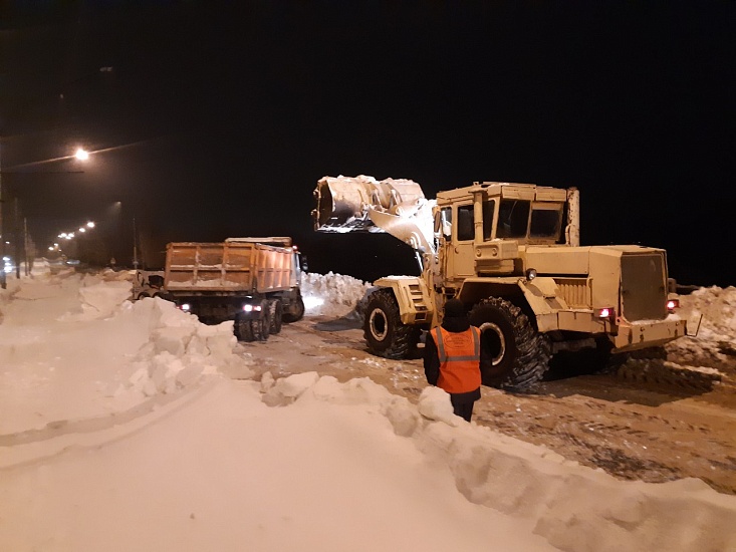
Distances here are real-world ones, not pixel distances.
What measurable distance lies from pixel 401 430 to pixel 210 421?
168 cm

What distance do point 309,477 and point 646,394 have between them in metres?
6.24

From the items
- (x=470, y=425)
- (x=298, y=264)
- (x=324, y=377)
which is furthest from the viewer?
(x=298, y=264)

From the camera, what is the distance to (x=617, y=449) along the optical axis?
6.03 m

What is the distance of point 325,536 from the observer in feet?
10.6

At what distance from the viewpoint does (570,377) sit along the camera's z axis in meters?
9.43

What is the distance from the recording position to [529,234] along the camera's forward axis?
30.2 feet

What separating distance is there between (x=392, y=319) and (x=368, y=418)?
6461mm

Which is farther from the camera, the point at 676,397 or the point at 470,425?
the point at 676,397

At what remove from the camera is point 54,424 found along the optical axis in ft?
17.7

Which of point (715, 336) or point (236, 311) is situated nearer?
point (715, 336)

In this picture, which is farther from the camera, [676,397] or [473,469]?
[676,397]

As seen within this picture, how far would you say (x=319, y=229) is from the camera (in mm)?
12977

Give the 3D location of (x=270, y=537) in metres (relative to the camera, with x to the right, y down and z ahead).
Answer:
(-0.56, 1.51, 3.22)

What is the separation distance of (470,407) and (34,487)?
3.57 m

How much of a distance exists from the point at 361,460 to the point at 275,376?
5.80 meters

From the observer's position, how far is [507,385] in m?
8.40

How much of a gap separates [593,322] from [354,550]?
18.3 ft

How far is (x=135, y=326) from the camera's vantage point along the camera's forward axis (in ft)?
31.5

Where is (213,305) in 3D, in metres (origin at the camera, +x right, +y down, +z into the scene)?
(-3.60, 0.69, 12.98)

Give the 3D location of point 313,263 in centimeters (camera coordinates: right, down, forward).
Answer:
(-525, -121, 5394)

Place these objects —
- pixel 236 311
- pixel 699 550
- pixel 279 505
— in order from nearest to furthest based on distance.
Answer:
pixel 699 550
pixel 279 505
pixel 236 311

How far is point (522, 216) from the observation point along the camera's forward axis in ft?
30.0
